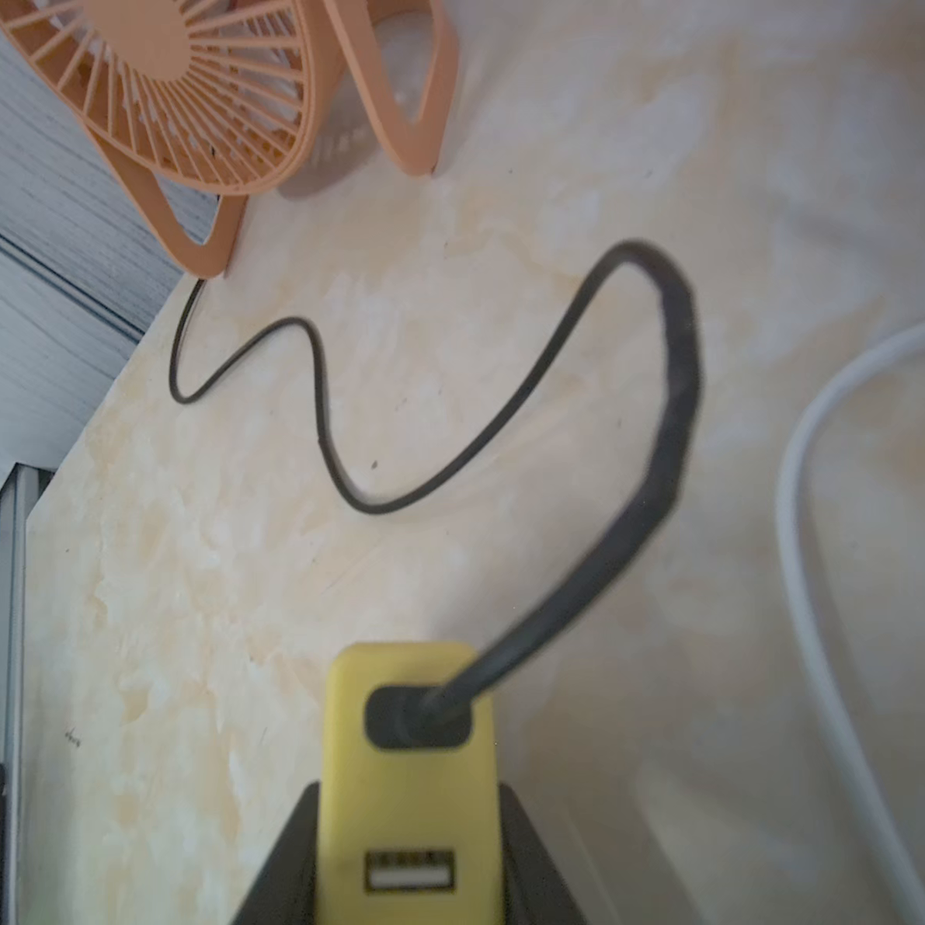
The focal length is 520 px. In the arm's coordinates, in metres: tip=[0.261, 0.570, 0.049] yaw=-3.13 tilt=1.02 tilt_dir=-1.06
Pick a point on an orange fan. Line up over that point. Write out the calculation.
Orange fan: at (198, 85)
Where the gripper would land: (490, 774)
Error right in the image: about -0.073 m
Error up in the image: about 0.207 m
Image right, in the arm's axes = (cos(yaw), sin(yaw)) = (cos(-3.13), sin(-3.13)) = (-1.000, -0.012)
Image up, in the arm's axes = (-sin(yaw), cos(yaw)) = (0.012, -1.000)
Move = error right * image right + error up * image up = -0.073 * (-1.000, -0.012) + 0.207 * (0.012, -1.000) = (0.075, -0.206) m
New position = tip + move = (0.261, 0.570) + (0.075, -0.206) = (0.336, 0.364) m
Distance to move = sqrt(0.075^2 + (-0.206)^2) = 0.219 m
Lined up before moving (within 0.02 m)? 0.219 >= 0.02, so no
